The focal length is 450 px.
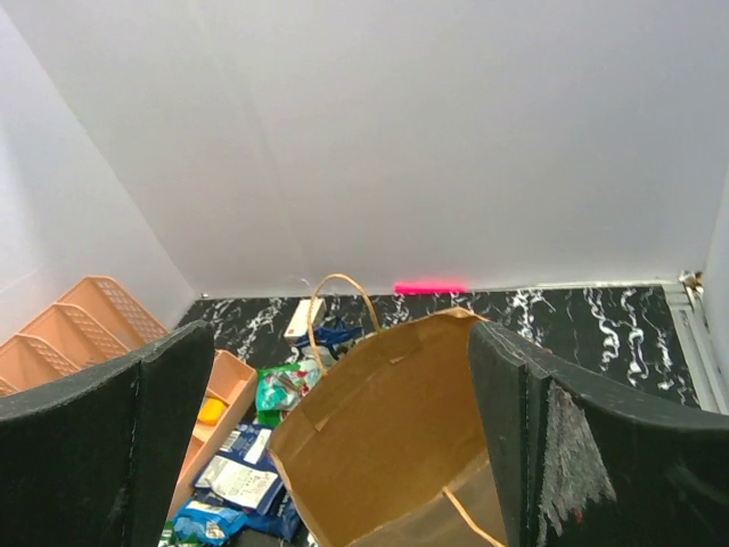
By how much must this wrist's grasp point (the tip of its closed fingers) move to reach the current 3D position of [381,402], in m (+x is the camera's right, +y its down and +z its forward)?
(0.026, 0.129, 0.374)

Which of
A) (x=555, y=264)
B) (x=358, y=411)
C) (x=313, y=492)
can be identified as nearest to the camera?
(x=313, y=492)

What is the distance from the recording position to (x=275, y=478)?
676 millimetres

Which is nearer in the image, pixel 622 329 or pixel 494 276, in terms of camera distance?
pixel 622 329

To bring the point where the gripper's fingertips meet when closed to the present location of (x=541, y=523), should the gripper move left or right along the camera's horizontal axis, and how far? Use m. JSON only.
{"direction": "right", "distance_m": 0.046}

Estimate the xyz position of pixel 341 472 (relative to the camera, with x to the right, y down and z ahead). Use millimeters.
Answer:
(-27, 214, 491)

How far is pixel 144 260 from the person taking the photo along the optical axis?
3.675ft

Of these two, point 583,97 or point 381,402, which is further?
point 583,97

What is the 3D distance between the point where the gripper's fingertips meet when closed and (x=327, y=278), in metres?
0.908

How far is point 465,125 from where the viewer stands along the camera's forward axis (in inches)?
30.15

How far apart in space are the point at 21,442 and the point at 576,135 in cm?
81.2

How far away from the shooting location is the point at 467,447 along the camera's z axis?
0.634 m

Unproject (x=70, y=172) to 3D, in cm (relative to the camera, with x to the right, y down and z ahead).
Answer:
(-63.4, -22.6, 95.1)

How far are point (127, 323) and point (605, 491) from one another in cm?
104.0

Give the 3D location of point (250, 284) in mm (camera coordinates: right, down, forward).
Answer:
(-302, 17, 1175)

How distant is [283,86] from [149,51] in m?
0.270

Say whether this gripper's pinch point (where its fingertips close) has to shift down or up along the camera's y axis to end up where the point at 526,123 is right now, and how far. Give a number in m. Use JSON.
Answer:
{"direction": "up", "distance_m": 0.271}

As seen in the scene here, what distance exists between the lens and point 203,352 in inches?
5.39

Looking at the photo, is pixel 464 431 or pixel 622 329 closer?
pixel 464 431

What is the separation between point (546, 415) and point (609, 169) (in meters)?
0.779

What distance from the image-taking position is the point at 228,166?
95.6 centimetres

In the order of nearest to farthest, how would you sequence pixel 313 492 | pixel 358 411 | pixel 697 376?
1. pixel 313 492
2. pixel 358 411
3. pixel 697 376

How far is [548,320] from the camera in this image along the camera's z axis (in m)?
0.829

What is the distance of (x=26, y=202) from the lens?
872mm

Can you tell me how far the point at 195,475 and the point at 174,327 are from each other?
1.694 feet

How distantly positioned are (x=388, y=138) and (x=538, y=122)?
0.840 feet

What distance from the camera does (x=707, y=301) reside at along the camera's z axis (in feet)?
2.477
